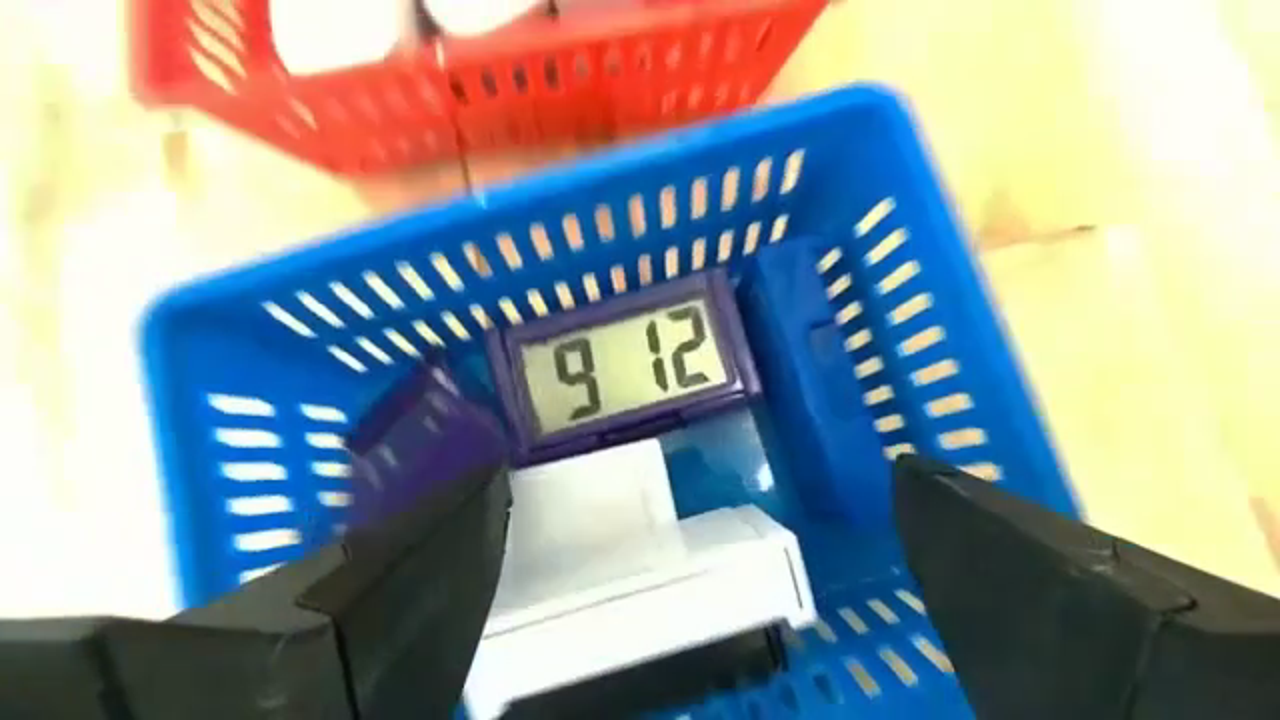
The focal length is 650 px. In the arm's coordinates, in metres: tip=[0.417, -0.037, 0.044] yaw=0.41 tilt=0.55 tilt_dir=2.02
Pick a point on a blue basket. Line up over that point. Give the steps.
Blue basket: at (221, 381)
Going straight down, the gripper lands at: (692, 486)
Gap right in the picture: about -0.092 m
Gap up in the picture: about 0.019 m
Picture right, in the arm's axes = (cos(yaw), sin(yaw)) = (cos(0.41), sin(0.41)) = (0.917, 0.399)
Picture up, in the arm's axes = (-sin(yaw), cos(yaw)) = (-0.399, 0.917)
Move = gap right * picture right + gap up * picture up = -0.092 * (0.917, 0.399) + 0.019 * (-0.399, 0.917) = (-0.092, -0.019) m
New position = tip + move = (0.417, -0.037) + (-0.092, -0.019) = (0.325, -0.056) m
Distance to move = sqrt((-0.092)^2 + (-0.019)^2) = 0.094 m
Already lined up (within 0.02 m)? 0.094 >= 0.02, so no
